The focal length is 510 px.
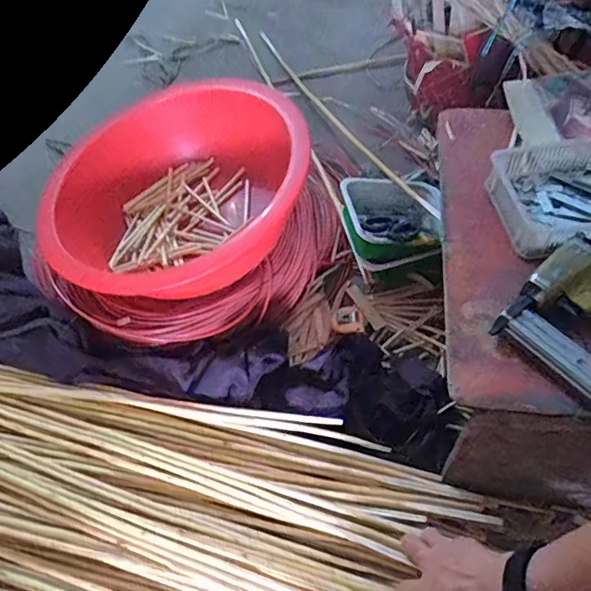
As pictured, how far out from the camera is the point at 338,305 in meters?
0.910

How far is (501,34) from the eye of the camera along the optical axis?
0.837 meters

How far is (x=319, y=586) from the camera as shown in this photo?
0.587 m

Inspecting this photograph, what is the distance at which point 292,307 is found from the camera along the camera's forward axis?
840 millimetres

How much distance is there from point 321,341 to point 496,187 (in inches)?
14.16

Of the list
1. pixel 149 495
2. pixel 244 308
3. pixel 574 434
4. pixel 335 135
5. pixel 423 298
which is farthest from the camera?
pixel 335 135

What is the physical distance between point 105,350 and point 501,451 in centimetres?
56.0

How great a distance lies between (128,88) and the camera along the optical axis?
1412mm

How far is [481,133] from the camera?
0.799 metres

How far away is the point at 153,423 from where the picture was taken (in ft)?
2.346

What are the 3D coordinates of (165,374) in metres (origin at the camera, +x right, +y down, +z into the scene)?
(-0.192, 0.117, 0.751)

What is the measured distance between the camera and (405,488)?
25.13 inches

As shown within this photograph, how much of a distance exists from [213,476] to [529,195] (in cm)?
56.1

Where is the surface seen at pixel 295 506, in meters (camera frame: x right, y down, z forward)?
(0.001, 0.262, 0.633)

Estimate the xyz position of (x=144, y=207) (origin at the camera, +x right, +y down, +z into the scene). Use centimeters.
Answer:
(-27.6, -16.1, 92.8)

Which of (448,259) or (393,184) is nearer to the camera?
(448,259)

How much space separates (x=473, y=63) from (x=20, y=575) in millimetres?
1037

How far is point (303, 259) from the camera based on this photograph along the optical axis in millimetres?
877

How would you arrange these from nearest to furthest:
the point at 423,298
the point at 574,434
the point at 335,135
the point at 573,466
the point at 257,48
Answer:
the point at 574,434 → the point at 573,466 → the point at 423,298 → the point at 335,135 → the point at 257,48

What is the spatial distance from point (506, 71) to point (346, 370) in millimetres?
570

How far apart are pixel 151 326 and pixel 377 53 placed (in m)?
1.052

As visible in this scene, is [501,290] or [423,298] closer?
[501,290]

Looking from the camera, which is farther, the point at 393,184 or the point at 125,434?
the point at 393,184
